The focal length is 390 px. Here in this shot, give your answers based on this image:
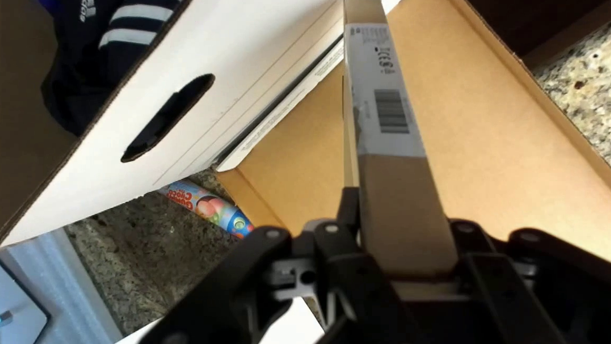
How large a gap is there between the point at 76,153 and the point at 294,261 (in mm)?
187

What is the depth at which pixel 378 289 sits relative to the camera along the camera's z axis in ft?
0.297

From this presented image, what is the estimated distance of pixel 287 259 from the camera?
0.384 feet

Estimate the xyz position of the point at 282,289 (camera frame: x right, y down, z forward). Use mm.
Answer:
(-7, 36, 116)

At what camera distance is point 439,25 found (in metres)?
0.354

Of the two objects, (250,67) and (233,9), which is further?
(250,67)

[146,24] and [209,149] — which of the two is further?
[209,149]

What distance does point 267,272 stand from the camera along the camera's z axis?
0.357 ft

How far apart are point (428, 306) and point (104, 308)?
506 millimetres

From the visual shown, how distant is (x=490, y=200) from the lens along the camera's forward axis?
0.371 meters

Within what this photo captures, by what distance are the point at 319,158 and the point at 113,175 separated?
0.734 ft

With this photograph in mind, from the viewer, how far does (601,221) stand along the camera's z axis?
0.339 m

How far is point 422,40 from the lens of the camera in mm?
363

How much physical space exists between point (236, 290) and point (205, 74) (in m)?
0.208

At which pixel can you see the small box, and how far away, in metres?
[389, 146], 0.157 metres

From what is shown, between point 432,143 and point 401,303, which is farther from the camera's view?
point 432,143

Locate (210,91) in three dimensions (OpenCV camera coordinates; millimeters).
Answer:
(-70, -59, 287)

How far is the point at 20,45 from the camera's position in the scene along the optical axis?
1.391 feet
